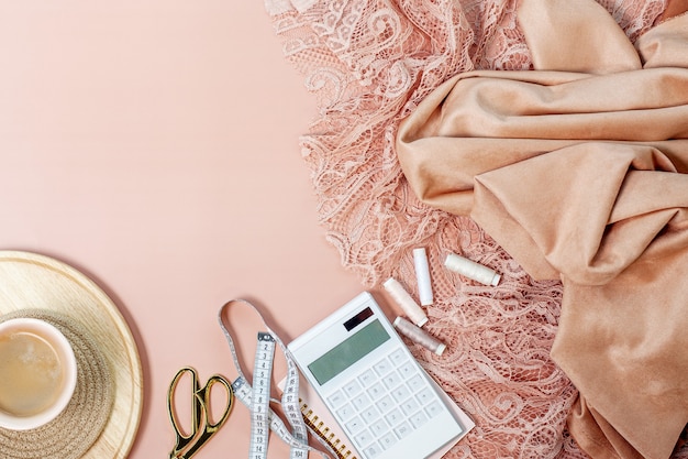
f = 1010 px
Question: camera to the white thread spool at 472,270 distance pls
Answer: 115.3 cm

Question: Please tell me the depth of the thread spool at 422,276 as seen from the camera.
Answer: 116.4 cm

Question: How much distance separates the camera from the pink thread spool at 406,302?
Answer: 116.3 cm

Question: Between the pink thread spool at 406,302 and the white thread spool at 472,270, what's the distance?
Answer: 8.4 cm

